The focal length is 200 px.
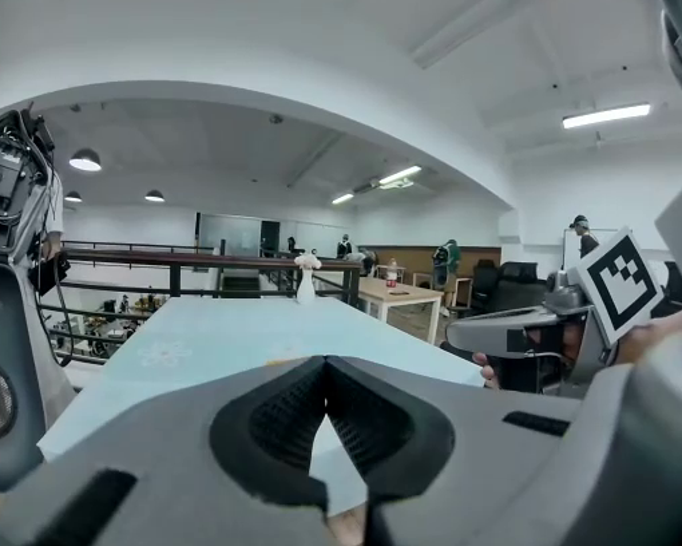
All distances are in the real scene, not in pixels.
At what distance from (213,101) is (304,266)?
4.600 feet

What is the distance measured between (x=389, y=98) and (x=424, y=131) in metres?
0.504

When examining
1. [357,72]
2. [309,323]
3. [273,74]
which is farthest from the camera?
[357,72]

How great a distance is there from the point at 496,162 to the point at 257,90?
3.706 metres

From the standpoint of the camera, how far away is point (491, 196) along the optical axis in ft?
8.917

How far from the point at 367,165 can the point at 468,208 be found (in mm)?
2633

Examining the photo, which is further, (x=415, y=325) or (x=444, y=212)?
(x=444, y=212)

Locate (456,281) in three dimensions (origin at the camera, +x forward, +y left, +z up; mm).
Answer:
(3948, -2398, -200)

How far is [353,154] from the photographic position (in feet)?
13.660

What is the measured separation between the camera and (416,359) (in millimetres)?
594

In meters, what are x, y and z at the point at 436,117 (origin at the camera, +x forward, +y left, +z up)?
(1.894, -1.164, 1.797)

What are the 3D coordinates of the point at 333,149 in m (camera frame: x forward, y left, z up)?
(3.958, 0.122, 2.703)

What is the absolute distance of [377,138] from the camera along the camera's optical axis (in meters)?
1.604

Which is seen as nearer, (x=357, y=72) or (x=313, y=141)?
(x=357, y=72)

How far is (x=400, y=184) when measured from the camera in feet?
14.156

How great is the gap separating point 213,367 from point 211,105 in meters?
4.138

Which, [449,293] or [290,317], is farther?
[449,293]

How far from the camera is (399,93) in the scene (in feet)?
5.265

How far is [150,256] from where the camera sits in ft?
2.922

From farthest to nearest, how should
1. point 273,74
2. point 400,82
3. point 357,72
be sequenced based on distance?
point 400,82 → point 357,72 → point 273,74

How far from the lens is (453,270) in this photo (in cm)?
420.7

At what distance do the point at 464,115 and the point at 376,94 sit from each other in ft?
5.785

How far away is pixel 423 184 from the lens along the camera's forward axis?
4604 millimetres
